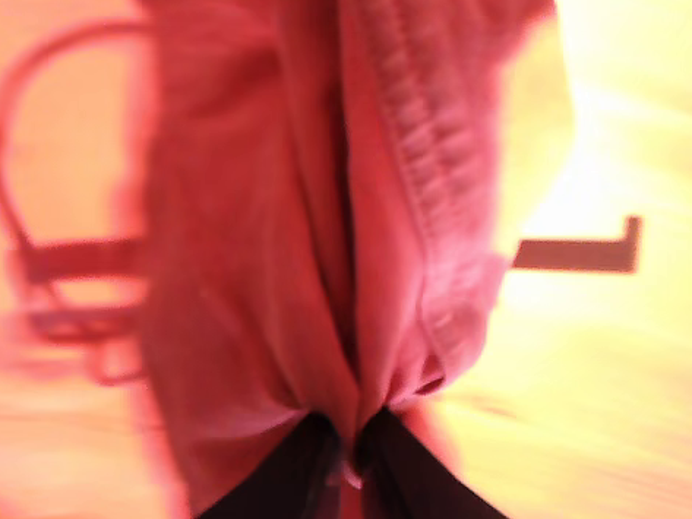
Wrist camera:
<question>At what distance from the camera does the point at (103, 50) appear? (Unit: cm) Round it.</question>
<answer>approximately 21 cm</answer>
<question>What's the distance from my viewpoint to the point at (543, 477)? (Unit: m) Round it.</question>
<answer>approximately 0.23 m</answer>
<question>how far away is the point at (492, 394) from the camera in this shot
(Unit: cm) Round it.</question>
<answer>approximately 23 cm</answer>
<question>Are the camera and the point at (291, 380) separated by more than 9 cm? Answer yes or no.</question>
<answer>yes</answer>
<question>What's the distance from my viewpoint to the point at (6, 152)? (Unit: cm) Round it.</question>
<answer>approximately 22 cm</answer>
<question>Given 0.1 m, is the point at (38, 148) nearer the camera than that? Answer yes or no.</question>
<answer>no</answer>
